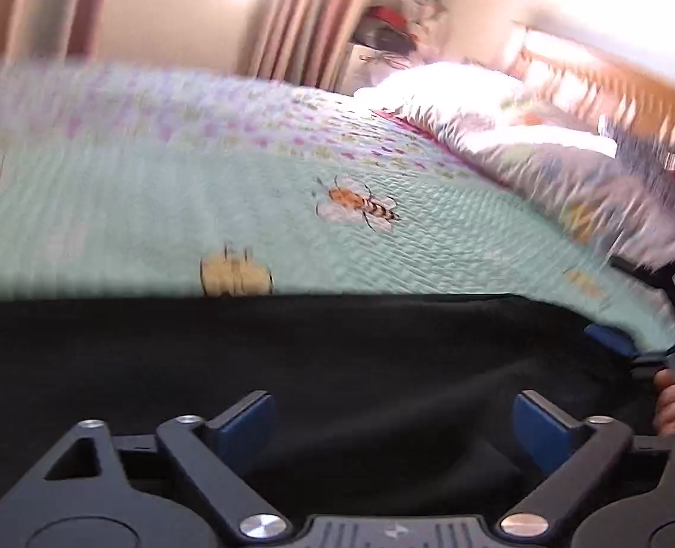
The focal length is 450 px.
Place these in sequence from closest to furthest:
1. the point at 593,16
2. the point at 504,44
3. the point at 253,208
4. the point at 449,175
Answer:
1. the point at 253,208
2. the point at 449,175
3. the point at 593,16
4. the point at 504,44

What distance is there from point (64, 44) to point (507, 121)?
1.819 metres

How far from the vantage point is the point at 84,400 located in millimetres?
251

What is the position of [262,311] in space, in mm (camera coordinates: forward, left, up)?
(375, 64, -31)

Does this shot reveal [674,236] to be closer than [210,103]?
Yes

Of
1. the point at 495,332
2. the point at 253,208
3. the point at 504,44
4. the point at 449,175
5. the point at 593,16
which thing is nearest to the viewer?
the point at 495,332

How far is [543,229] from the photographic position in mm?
799

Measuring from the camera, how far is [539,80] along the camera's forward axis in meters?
1.458

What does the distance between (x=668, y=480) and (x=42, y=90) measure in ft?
3.871

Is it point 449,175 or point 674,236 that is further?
point 449,175

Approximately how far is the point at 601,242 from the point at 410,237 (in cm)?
41.6

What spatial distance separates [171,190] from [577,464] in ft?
1.809

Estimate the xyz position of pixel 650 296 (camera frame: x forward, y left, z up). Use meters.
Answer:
(0.635, -0.538, -0.037)

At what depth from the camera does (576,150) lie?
2.693ft

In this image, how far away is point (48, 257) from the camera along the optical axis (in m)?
0.365

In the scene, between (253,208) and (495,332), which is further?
(253,208)

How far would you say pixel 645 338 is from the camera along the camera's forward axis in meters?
0.525

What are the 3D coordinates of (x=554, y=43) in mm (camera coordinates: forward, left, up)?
(1379, -788, 889)

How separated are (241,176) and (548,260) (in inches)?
19.61

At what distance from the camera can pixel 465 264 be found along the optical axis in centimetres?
57.2

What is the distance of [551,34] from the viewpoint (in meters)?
1.387

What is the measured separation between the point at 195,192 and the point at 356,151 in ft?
1.419

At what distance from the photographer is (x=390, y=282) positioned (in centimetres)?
47.9
